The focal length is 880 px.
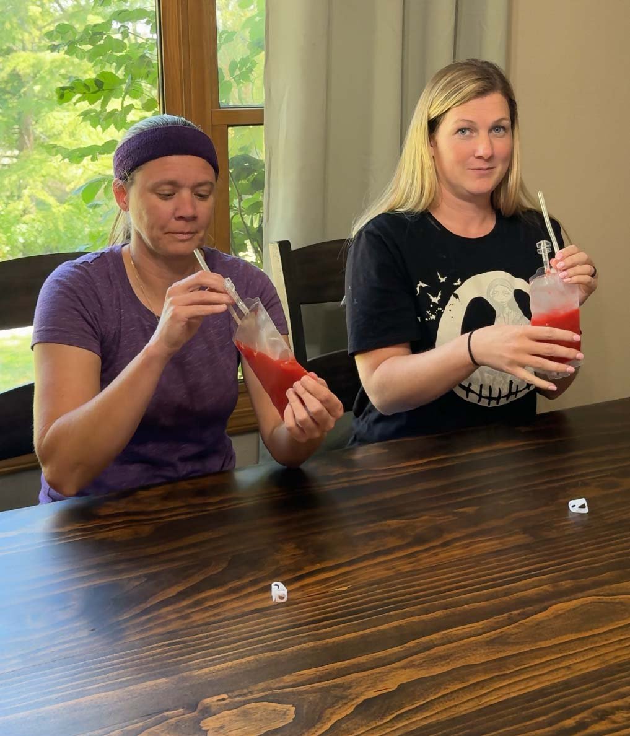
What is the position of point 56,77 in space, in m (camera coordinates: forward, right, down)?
(2.08, -0.62, -0.69)

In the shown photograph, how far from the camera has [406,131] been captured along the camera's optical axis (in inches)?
88.9

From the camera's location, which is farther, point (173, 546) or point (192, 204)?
point (192, 204)

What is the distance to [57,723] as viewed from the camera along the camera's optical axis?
0.70 metres

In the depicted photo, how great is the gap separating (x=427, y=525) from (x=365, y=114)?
1.39 m

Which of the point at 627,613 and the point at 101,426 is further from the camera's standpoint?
the point at 101,426

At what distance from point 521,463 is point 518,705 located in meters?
0.55

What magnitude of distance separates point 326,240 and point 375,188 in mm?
185

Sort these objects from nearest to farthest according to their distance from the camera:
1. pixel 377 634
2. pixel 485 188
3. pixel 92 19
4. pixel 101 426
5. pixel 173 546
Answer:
1. pixel 377 634
2. pixel 173 546
3. pixel 101 426
4. pixel 485 188
5. pixel 92 19

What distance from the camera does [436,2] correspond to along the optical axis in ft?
7.11

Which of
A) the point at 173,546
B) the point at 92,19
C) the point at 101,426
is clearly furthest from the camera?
the point at 92,19

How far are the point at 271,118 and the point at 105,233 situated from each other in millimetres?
523

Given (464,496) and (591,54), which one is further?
(591,54)

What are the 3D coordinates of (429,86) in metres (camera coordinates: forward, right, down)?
(1.67, 0.22, -0.54)

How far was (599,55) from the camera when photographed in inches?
104

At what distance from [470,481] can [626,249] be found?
1916 millimetres

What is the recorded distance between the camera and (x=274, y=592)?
0.89 m

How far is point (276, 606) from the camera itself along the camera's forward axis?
2.86 ft

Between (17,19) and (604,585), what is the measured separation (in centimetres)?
180

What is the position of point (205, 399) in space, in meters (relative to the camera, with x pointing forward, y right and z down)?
(1.43, -0.18, 0.05)

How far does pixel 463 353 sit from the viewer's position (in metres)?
1.37

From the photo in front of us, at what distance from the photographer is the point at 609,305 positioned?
2842mm

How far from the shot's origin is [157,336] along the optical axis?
1.20 m
